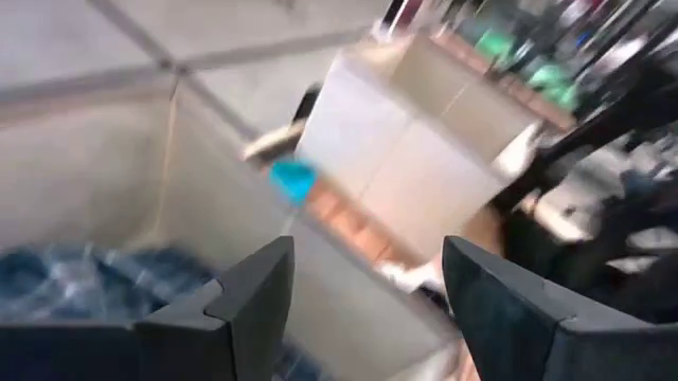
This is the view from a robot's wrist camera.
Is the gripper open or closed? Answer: The gripper is open.
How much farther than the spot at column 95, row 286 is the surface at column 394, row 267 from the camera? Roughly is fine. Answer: around 281 mm
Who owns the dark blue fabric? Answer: Can't tell from a photo.
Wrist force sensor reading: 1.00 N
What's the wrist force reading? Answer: The wrist force sensor reads 1.00 N.
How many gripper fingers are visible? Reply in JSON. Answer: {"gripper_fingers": 2}
